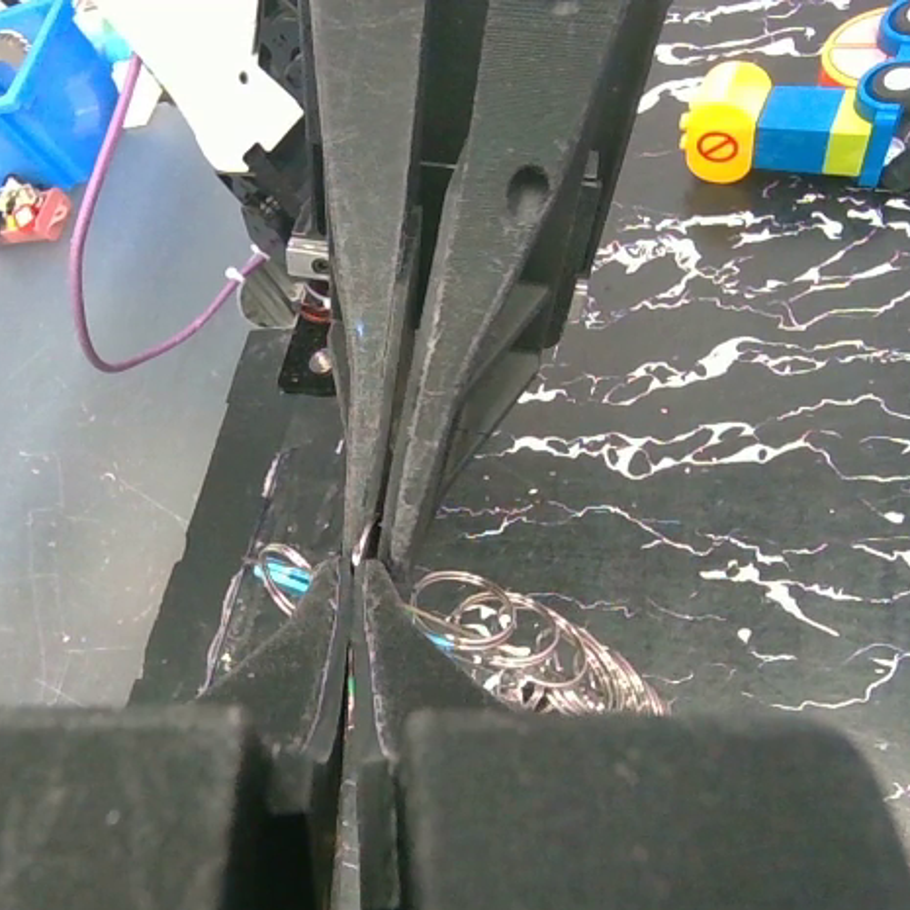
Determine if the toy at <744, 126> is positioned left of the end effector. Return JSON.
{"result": false}

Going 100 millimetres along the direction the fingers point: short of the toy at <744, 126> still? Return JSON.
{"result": true}

